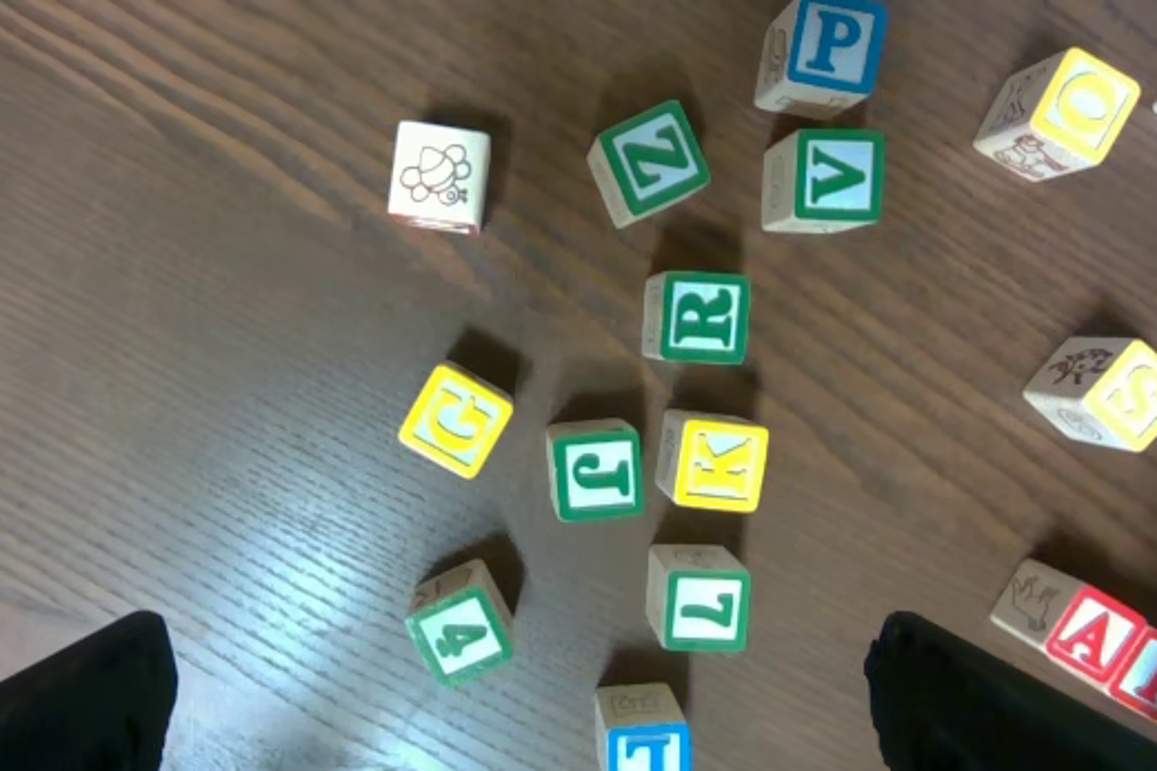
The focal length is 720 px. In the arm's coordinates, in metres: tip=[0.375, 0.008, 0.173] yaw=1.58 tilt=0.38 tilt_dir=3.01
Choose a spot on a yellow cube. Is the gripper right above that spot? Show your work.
Yellow cube: pixel (458, 414)
Going straight down, the gripper lands at: (487, 464)
Gap right in the picture ≈ -0.011 m
Gap up in the picture ≈ 0.018 m
Picture right, in the arm's axes = (cos(yaw), sin(yaw)) = (cos(1.58), sin(1.58)) = (-0.009, 1.000)
Picture up, in the arm's axes = (-sin(yaw), cos(yaw)) = (-1.000, -0.009)
Move = gap right × picture right + gap up × picture up = -0.011 × (-0.009, 1.000) + 0.018 × (-1.000, -0.009) = (-0.018, -0.011) m
Target = tip + move = (0.375, 0.008) + (-0.018, -0.011) = (0.357, -0.003) m
Length of the move = √((-0.018)² + (-0.011)²) = 0.021 m
Lined up (within 0.02 m)? 0.021 ≥ 0.02, so no
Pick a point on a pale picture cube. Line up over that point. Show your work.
Pale picture cube: pixel (1111, 392)
Going straight down, the gripper lands at: (487, 464)
Gap right in the picture ≈ 0.217 m
Gap up in the picture ≈ 0.028 m
Picture right, in the arm's axes = (cos(yaw), sin(yaw)) = (cos(1.58), sin(1.58)) = (-0.009, 1.000)
Picture up, in the arm's axes = (-sin(yaw), cos(yaw)) = (-1.000, -0.009)
Move = gap right × picture right + gap up × picture up = 0.217 × (-0.009, 1.000) + 0.028 × (-1.000, -0.009) = (-0.030, 0.217) m
Target = tip + move = (0.375, 0.008) + (-0.030, 0.217) = (0.345, 0.225) m
Length of the move = √((-0.030)² + 0.217²) = 0.219 m
Already lined up (within 0.02 m)? 0.219 ≥ 0.02, so no
